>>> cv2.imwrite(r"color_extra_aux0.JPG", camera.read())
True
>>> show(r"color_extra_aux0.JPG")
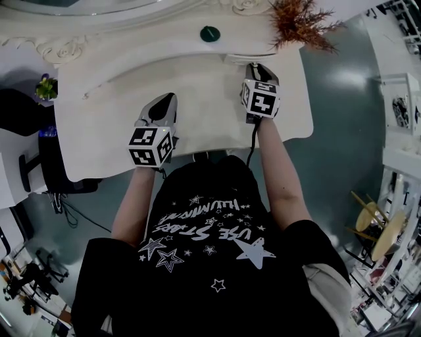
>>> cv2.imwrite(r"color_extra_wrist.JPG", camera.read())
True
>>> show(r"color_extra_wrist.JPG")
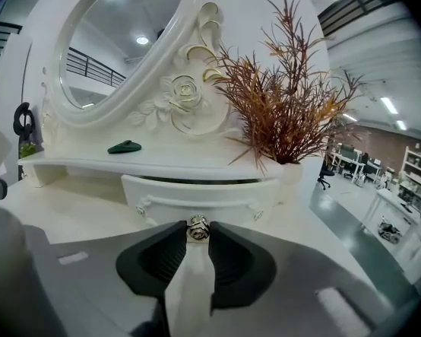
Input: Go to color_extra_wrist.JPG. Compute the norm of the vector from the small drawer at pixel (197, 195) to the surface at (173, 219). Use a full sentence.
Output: The straight-line distance between the small drawer at pixel (197, 195) and the surface at (173, 219) is 40 mm.
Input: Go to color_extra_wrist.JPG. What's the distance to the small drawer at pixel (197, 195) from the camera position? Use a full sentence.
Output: The small drawer at pixel (197, 195) appears at a camera distance of 110 mm.
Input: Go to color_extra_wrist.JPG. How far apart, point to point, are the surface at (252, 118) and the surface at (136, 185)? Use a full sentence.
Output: The straight-line distance between the surface at (252, 118) and the surface at (136, 185) is 177 mm.
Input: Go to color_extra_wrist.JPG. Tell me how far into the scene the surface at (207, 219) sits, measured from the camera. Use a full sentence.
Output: The camera depth at the surface at (207, 219) is 115 mm.
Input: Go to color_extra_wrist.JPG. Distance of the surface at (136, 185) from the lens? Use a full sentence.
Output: The camera sees the surface at (136, 185) at a depth of 108 mm.
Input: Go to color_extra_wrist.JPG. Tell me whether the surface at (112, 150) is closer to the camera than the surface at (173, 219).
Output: No.
